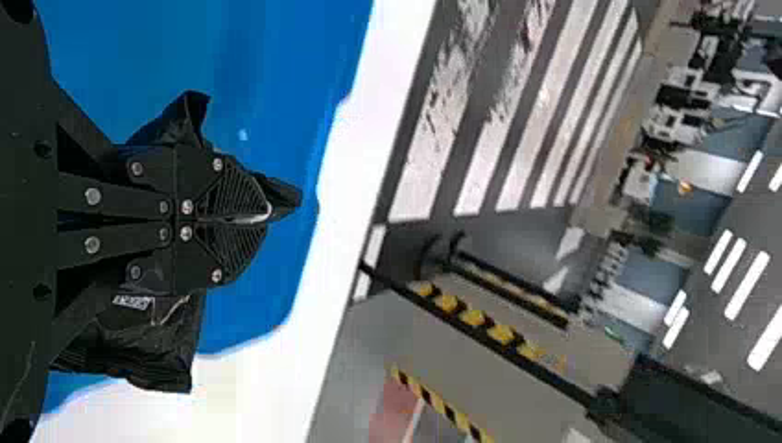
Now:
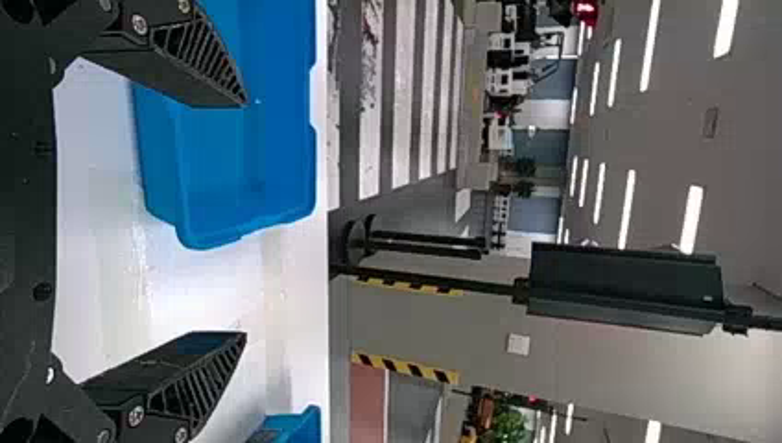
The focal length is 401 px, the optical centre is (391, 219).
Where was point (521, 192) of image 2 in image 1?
[644, 249]
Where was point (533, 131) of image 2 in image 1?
[686, 189]
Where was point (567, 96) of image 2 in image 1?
[744, 159]
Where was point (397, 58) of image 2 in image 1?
[549, 72]
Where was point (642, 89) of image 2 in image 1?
out of view
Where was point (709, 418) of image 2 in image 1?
out of view
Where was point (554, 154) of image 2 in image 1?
[701, 218]
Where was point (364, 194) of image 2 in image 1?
[461, 210]
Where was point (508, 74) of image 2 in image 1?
[677, 116]
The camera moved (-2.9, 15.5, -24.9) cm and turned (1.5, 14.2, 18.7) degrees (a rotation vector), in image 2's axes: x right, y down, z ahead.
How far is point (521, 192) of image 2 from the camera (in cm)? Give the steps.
Same point in image 1: (644, 249)
Lens distortion: small
Without the rotation = (644, 249) rotated by (-1.5, -14.2, -18.7) degrees = (521, 197)
Disparity in y = 197 - 192 = 5 px, too small to triangulate
Depth by eye: about 1308.8 cm
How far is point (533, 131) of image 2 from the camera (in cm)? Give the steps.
Same point in image 1: (686, 189)
Lens distortion: small
Without the rotation = (686, 189) rotated by (-1.5, -14.2, -18.7) degrees = (536, 136)
Disparity in y = 136 - 131 = 5 px, too small to triangulate
Depth by eye: about 1264.9 cm
